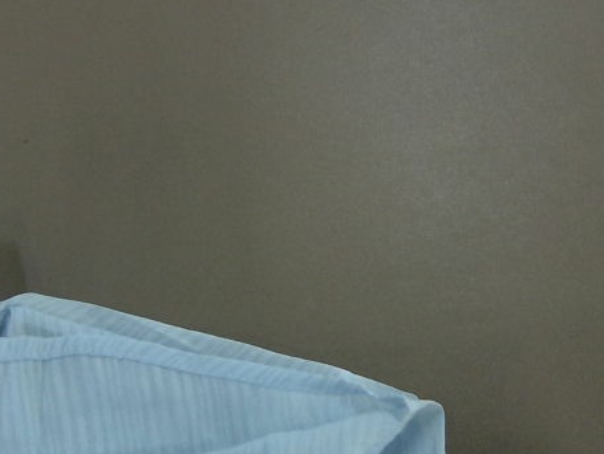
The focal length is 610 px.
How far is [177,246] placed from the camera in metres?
0.28

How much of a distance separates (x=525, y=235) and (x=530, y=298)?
1.11 inches

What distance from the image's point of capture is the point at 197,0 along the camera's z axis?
0.33 metres

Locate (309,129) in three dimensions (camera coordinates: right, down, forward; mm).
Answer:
(4, -46, 293)

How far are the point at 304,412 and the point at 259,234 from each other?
8.1 centimetres

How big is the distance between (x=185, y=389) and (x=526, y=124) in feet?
0.64

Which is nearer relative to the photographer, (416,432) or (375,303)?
(416,432)

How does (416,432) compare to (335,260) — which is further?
(335,260)

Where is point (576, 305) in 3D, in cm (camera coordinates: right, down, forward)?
(11.5, 3.3, 25.1)

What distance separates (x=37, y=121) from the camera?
0.31 m

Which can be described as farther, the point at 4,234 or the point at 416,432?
the point at 4,234

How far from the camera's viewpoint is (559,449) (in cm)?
23.2

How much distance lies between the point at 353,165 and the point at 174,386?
126 mm

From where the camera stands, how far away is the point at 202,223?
0.28 meters

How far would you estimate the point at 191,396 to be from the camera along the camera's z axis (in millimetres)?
253

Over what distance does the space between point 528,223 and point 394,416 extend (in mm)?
104

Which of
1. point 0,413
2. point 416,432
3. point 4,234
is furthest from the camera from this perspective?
point 4,234

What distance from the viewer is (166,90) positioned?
0.31 m

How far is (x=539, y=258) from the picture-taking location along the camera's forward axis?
0.26 meters

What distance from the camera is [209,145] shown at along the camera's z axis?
0.30 m

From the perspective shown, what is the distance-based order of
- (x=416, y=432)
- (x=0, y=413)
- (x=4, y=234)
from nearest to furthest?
(x=416, y=432) → (x=0, y=413) → (x=4, y=234)

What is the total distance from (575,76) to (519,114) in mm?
34

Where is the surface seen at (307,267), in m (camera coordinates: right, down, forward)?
(0.002, 0.018, 0.270)
